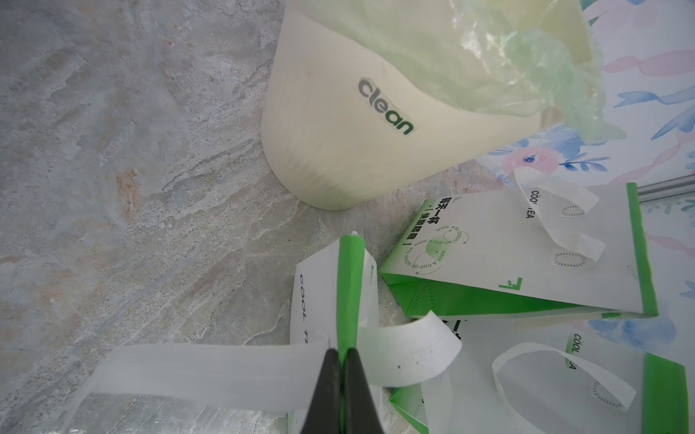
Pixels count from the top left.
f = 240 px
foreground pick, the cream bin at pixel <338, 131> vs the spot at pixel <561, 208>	the cream bin at pixel <338, 131>
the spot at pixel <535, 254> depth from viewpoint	10.8 in
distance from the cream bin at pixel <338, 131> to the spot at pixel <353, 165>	1.6 in
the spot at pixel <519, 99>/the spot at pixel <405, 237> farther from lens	the spot at pixel <405, 237>
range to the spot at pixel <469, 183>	24.4 in
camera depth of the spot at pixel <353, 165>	9.6 in
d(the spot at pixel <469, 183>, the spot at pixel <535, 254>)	15.1 in
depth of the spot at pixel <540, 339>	12.6 in
